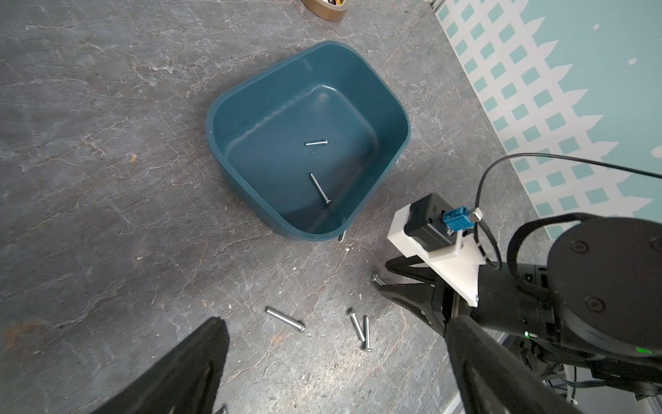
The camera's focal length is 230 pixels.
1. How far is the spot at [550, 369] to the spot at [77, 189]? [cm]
Close to 65.7 cm.
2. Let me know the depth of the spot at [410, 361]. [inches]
Roughly 11.0 in.
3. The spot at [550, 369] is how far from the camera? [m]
Somewhere near 0.378 m.
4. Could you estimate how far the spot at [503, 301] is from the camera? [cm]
19.6 cm, roughly.
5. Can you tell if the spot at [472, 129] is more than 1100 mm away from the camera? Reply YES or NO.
NO
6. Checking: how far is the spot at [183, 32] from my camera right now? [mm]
Approximately 279 mm.
